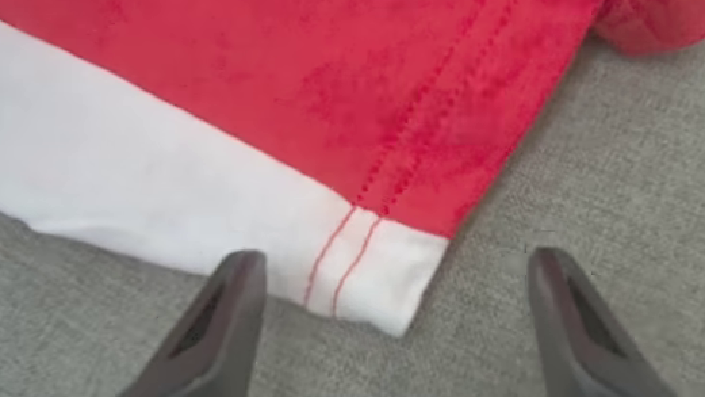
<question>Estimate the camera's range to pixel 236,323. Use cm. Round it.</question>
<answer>9</answer>
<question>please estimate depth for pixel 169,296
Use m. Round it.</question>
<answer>0.12</answer>
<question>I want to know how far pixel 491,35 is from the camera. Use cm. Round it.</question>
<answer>11</answer>
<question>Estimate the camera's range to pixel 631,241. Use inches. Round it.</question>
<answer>4</answer>
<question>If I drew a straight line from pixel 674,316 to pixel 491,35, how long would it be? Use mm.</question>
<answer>56</answer>
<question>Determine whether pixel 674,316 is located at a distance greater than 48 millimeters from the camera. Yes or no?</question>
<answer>Yes.</answer>
